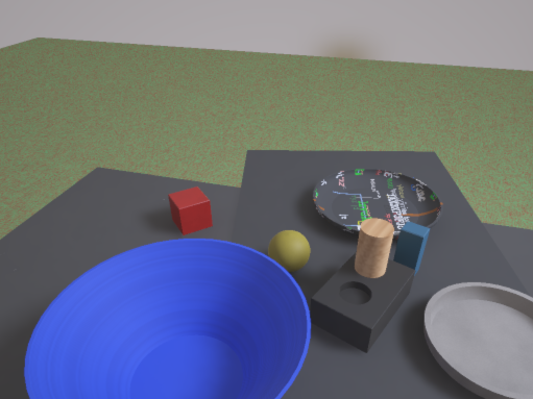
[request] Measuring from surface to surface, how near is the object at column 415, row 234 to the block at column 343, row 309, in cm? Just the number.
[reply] 1.8
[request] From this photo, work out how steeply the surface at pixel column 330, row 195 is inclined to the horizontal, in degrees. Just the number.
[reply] 21
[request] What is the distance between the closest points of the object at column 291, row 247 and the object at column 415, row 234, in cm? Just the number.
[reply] 7.9
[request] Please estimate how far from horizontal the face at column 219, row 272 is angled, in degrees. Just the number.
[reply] 55
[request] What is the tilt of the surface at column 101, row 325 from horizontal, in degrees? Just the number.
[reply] 55
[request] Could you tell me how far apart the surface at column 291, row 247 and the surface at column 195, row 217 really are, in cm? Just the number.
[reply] 12.5
